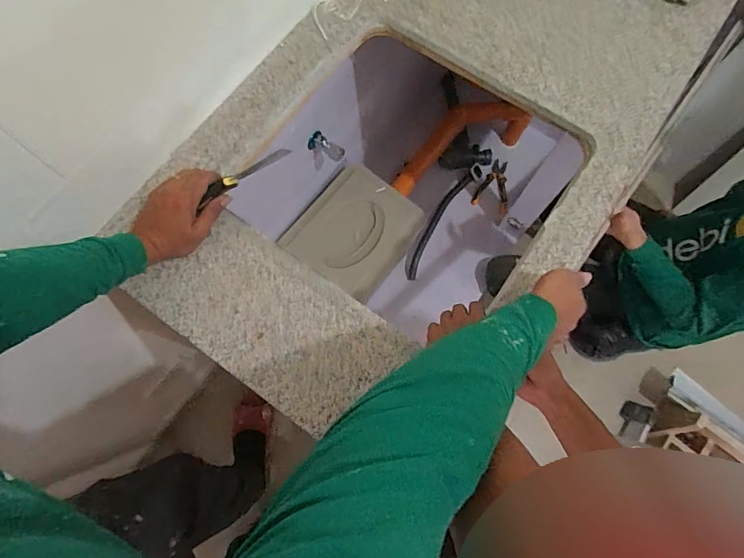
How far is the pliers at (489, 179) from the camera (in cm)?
148.3
